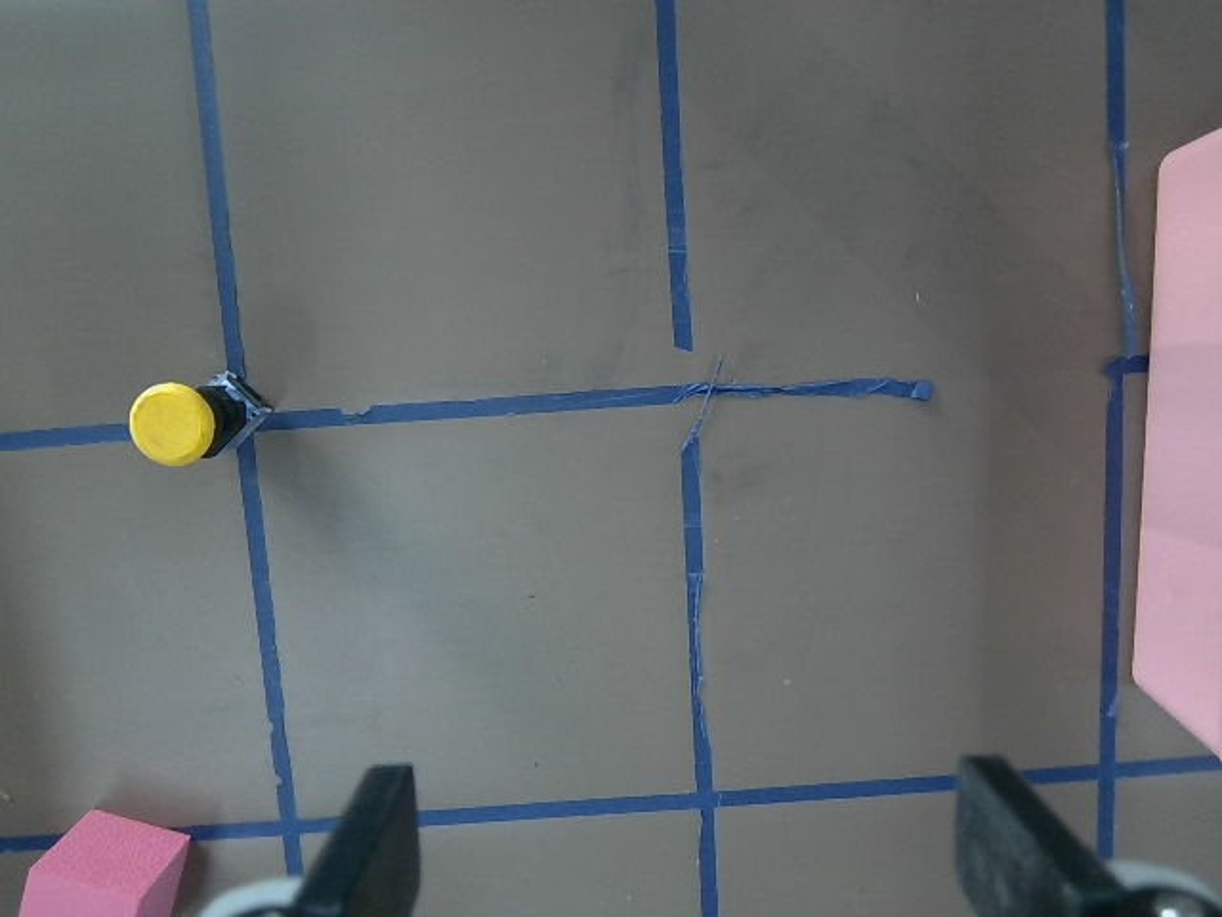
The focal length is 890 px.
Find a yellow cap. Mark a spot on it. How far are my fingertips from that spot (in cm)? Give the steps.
Where the fingertips would meet: at (681, 781), depth: about 16.0 cm
Yellow cap: at (172, 421), depth: about 40.5 cm
Forward = object depth - fingertip depth = 40.5 - 16.0 = 24.5 cm
Right of the fingertips: about -21.4 cm
Down from the fingertips: about -7.6 cm
Straight-line distance = sqrt(forward^2 + right^2 + down^2) = sqrt(24.5^2 + (-21.4)^2 + (-7.6)^2) = 33.4 cm
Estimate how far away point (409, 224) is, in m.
0.467
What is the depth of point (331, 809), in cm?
51.1
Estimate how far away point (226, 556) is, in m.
0.491
